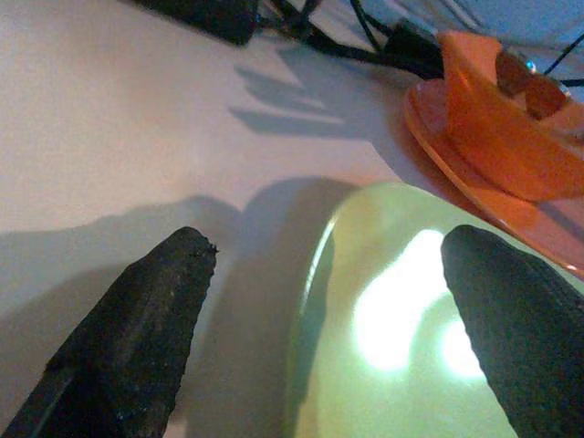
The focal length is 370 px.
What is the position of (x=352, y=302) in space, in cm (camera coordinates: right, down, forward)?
(2.0, 2.9, 13.4)

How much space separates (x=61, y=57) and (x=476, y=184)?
0.232 m

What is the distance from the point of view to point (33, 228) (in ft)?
0.351

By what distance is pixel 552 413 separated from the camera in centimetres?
6.3

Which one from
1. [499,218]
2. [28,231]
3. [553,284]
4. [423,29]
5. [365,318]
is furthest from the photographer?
[423,29]

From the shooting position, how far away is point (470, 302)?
9.0 centimetres

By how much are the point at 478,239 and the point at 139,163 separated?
0.388ft

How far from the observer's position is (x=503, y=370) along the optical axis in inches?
3.00

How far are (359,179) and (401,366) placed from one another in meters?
0.099

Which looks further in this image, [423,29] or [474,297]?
[423,29]

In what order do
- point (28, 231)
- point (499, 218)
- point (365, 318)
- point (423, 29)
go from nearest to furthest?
point (28, 231), point (365, 318), point (499, 218), point (423, 29)

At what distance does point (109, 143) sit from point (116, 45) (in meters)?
0.073

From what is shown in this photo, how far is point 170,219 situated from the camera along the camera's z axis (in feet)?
0.427

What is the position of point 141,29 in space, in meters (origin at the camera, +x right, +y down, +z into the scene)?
(-0.085, -0.105, 0.200)

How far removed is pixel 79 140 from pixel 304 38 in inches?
7.89

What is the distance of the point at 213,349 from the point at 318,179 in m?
0.102

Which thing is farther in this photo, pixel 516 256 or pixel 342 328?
pixel 342 328

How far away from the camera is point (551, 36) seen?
0.407 meters

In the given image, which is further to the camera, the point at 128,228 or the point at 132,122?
the point at 132,122

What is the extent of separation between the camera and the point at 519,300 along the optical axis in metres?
0.072

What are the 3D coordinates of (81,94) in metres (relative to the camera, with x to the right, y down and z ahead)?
(-0.088, -0.052, 0.150)

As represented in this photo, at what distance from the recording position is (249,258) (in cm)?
13.3

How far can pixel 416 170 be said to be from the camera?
0.750 feet
